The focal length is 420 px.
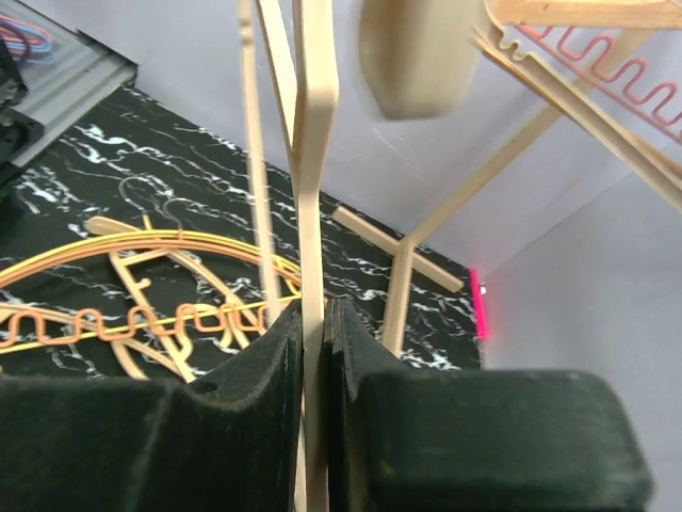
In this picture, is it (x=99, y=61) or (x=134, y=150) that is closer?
(x=134, y=150)

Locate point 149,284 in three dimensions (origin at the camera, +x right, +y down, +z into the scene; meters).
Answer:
(-0.221, 0.028, 0.480)

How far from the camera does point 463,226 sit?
30.97 inches

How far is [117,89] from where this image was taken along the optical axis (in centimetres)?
62.7

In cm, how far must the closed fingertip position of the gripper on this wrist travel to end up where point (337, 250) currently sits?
53.0

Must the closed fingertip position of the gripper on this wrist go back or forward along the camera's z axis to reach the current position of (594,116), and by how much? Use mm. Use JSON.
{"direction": "forward", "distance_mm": 203}

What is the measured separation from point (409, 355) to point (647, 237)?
0.378 meters

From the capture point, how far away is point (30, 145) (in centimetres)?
50.1

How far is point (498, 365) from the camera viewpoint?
710 millimetres

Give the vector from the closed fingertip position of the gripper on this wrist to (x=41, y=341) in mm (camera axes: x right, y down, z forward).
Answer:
(-256, 55, 215)

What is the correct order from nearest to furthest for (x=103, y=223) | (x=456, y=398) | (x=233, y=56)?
(x=456, y=398) < (x=103, y=223) < (x=233, y=56)

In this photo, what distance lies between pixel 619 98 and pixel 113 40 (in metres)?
0.709

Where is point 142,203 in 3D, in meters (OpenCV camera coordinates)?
(-0.257, -0.073, 0.538)

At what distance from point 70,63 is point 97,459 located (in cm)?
75.6

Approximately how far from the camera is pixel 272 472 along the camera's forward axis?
0.069 meters

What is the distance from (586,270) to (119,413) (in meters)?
0.737

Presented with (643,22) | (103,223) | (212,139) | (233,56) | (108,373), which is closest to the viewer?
(643,22)

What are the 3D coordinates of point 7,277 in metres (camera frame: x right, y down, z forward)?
(-0.301, 0.016, 0.374)

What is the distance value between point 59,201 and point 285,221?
11.66 inches

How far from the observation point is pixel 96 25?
0.631 m

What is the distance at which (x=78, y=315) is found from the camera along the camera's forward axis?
391mm

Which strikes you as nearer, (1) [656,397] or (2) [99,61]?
(1) [656,397]

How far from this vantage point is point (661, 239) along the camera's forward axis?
1.873ft

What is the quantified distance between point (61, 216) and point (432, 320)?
1.793ft

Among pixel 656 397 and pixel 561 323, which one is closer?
pixel 656 397

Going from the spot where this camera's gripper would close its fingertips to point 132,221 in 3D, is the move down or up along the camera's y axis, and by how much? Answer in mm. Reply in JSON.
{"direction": "up", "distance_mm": 64}

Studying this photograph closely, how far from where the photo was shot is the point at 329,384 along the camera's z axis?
0.108 m
